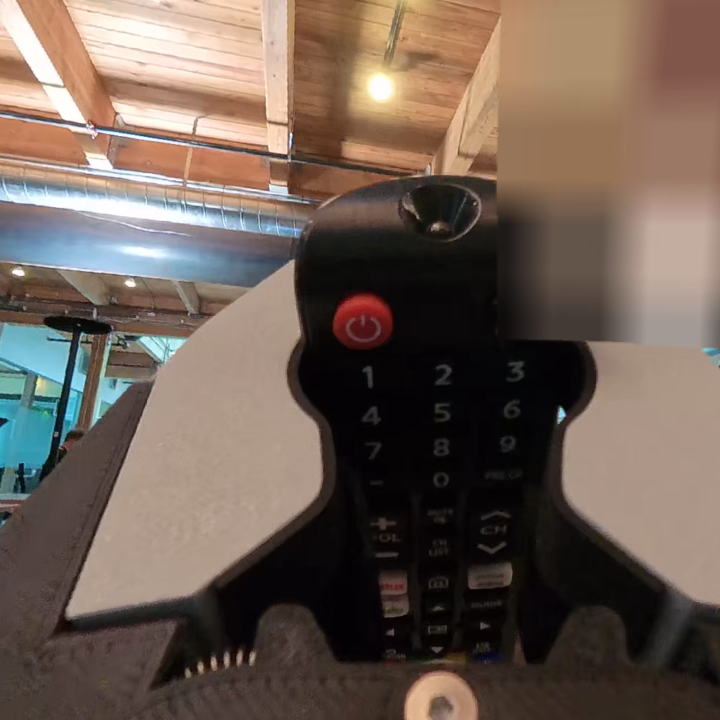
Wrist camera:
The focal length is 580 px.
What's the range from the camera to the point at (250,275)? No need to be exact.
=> 15 feet
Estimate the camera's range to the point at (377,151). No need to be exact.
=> 15 feet
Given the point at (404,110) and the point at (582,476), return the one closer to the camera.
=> The point at (582,476)
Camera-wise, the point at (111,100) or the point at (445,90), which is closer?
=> The point at (445,90)
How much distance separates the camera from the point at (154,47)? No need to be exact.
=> 12 feet
